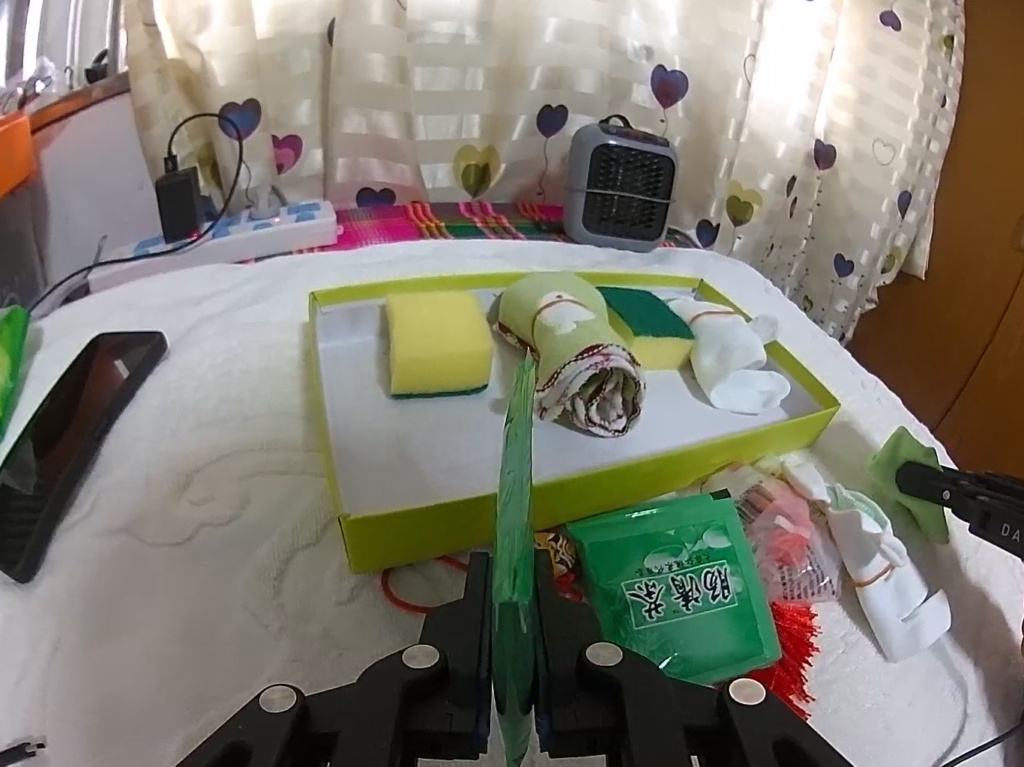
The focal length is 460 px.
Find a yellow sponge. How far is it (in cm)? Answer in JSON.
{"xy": [441, 343], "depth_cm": 20.8}
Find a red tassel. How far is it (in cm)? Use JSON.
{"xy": [795, 624], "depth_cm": 15.7}
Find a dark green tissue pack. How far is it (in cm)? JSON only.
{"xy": [675, 590], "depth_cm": 14.9}
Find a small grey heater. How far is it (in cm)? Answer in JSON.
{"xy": [620, 168], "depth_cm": 38.6}
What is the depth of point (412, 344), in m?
0.205
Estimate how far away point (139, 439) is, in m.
0.175
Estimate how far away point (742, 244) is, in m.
0.658
